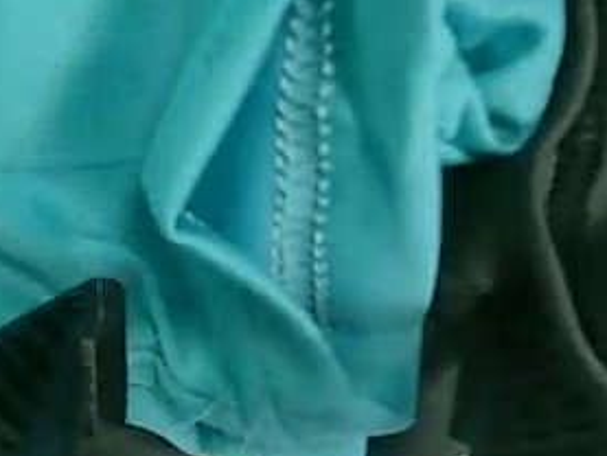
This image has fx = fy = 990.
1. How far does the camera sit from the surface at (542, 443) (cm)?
10.3
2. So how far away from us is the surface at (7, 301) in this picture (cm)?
13.1
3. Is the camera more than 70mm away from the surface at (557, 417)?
Yes
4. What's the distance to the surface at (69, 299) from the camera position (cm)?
12.2
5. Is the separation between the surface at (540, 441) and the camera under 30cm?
Yes
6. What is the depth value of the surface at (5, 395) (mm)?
105
